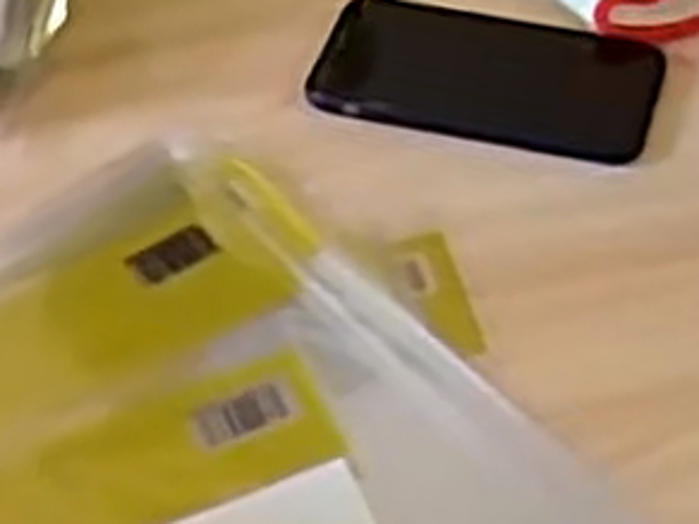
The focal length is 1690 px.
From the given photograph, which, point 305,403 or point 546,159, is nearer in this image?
point 305,403

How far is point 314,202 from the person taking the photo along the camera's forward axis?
2.276ft

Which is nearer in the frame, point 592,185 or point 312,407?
point 312,407

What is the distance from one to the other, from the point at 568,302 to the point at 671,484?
0.286ft

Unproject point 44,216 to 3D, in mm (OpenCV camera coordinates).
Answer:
(-125, -19, 702)

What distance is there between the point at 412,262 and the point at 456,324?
0.035m

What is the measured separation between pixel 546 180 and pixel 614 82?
2.70 inches

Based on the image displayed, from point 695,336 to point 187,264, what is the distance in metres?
0.201

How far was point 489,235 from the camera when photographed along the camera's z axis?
67.9cm

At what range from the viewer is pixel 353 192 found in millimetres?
698

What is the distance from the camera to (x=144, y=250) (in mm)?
684

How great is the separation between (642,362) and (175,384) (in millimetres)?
176

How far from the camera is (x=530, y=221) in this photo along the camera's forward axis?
684 mm

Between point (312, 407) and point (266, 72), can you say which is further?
point (266, 72)

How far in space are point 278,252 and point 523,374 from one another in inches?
4.34

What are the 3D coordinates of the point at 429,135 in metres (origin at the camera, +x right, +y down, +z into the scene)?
(0.034, -0.054, 0.726)

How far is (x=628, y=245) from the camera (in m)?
0.674

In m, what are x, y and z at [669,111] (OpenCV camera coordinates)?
(0.137, -0.065, 0.723)

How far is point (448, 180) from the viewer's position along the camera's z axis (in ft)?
2.299

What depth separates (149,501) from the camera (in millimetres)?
612

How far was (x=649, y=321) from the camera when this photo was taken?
648 mm
